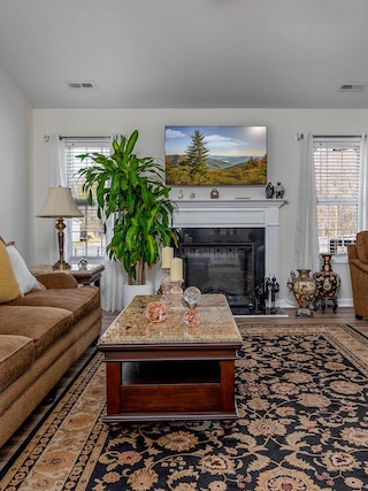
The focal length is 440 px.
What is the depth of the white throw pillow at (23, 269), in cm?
329.9
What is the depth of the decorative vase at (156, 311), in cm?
240.2
